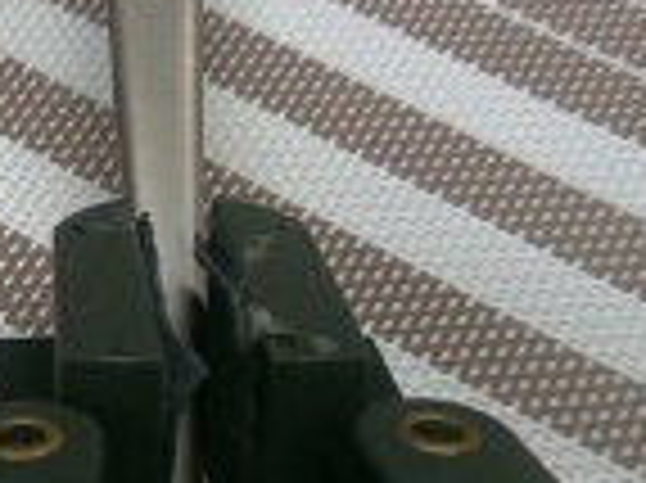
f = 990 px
1. Of the two, the point at (616, 327) and the point at (490, 6), which is closest to the camera?
(A) the point at (490, 6) (B) the point at (616, 327)
B
2. What is the Euclidean distance between the point at (386, 146) and the point at (490, 6)?
(A) 8.3 centimetres (B) 3.1 centimetres (C) 5.1 centimetres
B
3. How much distance separates the camera from the point at (485, 241)?
(A) 13.6 centimetres (B) 19.2 centimetres
A
4. does the point at (142, 146) sit closer to the lens than the point at (386, 146) does
(A) No (B) Yes
B
5. Work out how far the point at (616, 327) is from the point at (485, 241).
1.9 centimetres
6. Give me the range from the camera to the point at (435, 376).
(A) 18.4 centimetres (B) 12.5 centimetres
B
